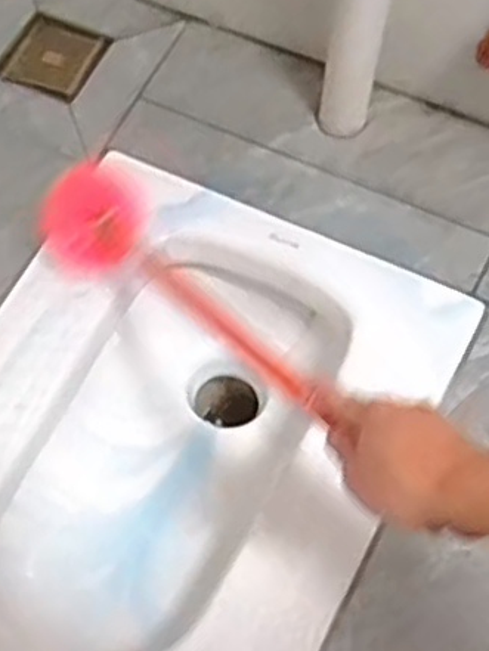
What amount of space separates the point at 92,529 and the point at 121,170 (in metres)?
0.362

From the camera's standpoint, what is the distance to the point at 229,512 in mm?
914

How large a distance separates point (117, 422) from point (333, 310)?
24.4 centimetres

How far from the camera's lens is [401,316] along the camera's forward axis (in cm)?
87.8

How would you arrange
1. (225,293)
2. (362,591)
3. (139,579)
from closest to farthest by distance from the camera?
(362,591)
(139,579)
(225,293)

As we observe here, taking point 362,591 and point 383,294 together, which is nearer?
point 362,591

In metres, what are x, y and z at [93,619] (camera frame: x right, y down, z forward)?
(-0.140, 0.273, 0.821)

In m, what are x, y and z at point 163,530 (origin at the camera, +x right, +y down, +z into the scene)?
(-0.081, 0.205, 0.895)

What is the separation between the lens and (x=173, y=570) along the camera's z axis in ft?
2.881

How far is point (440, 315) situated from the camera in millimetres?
879

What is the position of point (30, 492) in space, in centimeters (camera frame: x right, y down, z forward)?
(-20.7, 16.1, 86.4)

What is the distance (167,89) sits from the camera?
104.5 cm

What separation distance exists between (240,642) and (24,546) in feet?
0.775

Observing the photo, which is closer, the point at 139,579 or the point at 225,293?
the point at 139,579

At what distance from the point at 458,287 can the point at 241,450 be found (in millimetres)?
268

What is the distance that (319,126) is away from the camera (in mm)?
991

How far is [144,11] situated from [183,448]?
1.640ft

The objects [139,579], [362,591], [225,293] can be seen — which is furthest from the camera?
[225,293]

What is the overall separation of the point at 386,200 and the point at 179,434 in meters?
0.313

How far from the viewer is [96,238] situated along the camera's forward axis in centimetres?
87.2

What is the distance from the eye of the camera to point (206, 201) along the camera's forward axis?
36.75 inches

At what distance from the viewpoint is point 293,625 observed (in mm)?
724
